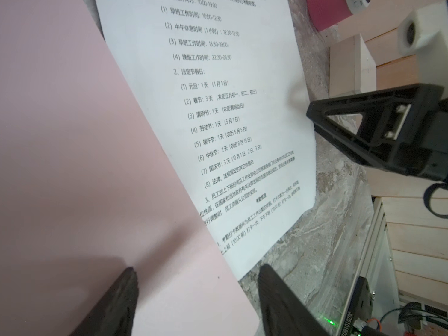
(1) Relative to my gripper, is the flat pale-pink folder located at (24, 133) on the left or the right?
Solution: Left, I think.
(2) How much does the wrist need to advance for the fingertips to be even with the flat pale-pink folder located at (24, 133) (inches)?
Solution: Still 0.6in.
